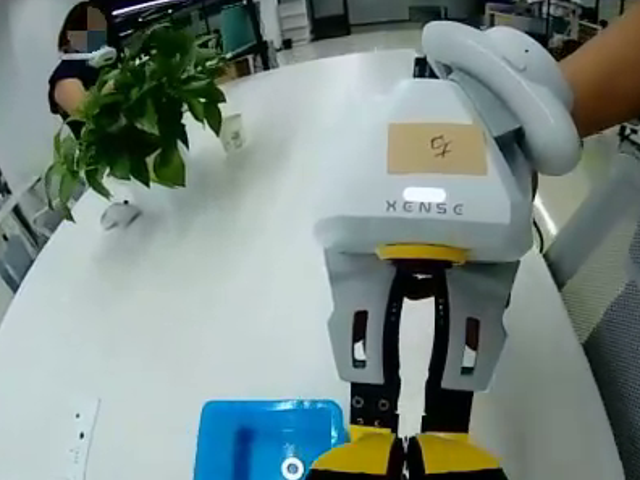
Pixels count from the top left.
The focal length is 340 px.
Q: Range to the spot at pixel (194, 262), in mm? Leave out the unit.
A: 490
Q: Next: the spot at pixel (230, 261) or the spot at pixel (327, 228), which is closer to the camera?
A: spot at pixel (327, 228)
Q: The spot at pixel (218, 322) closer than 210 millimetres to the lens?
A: no
